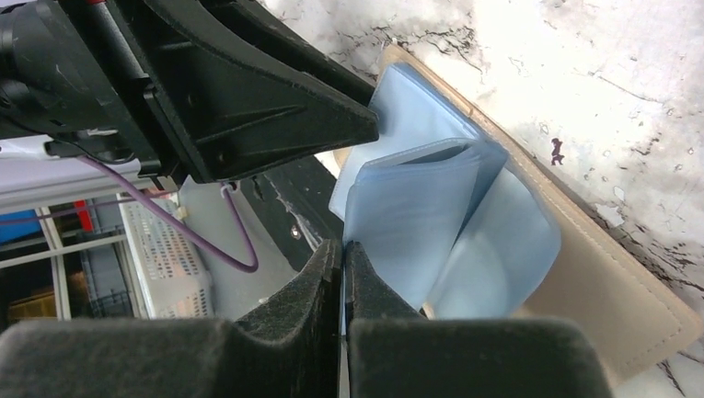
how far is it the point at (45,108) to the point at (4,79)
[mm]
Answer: 17 mm.
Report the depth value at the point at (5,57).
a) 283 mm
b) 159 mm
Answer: b)
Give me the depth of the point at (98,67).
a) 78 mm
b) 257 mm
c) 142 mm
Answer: c)
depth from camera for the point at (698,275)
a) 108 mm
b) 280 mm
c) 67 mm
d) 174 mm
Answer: a)
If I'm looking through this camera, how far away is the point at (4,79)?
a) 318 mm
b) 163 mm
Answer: b)
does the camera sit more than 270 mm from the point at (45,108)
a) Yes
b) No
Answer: b)
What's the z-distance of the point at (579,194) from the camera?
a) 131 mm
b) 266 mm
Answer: a)
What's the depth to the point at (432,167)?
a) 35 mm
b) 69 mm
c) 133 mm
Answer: c)
